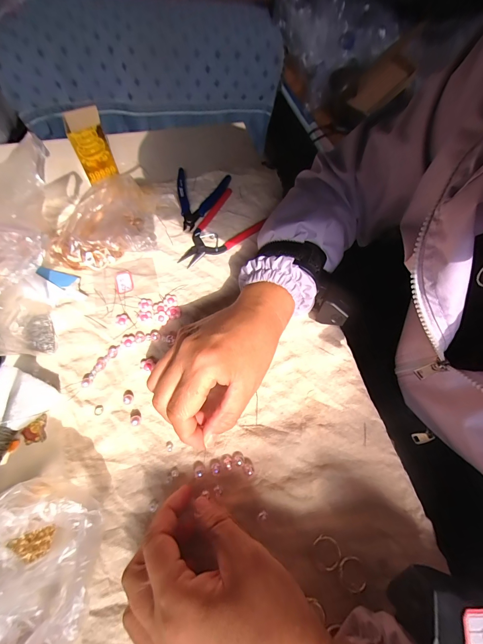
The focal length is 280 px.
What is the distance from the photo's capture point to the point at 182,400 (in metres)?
0.212

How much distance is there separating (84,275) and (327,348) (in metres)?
0.290

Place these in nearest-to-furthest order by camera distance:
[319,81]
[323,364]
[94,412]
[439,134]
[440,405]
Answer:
1. [439,134]
2. [440,405]
3. [94,412]
4. [323,364]
5. [319,81]

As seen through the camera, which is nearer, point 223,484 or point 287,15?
point 223,484

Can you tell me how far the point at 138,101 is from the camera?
38.01 inches

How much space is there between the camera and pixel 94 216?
13.32 inches

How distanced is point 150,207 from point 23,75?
2.676 ft

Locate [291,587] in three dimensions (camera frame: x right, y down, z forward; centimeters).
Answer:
(2.9, 15.5, 16.6)

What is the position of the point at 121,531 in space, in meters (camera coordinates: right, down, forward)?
(-0.094, 0.165, 0.223)

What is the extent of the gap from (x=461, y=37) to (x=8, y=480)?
4.194ft

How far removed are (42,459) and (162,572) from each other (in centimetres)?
15.1

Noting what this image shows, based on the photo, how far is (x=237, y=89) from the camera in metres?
1.028

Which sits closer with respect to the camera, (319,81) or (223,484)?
(223,484)

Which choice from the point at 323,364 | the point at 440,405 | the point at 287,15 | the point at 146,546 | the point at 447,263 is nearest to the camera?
the point at 447,263

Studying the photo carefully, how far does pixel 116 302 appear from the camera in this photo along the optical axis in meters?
0.318

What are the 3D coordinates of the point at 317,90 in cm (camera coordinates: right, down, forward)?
(24.6, -75.2, 91.9)

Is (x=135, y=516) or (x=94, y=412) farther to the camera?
(x=94, y=412)

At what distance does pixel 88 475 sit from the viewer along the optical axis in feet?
0.782

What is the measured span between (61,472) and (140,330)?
0.144 metres

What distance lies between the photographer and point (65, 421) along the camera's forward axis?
258 mm

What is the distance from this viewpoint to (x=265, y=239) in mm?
311

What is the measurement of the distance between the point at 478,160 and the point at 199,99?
44.42 inches

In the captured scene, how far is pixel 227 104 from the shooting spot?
1.033 metres
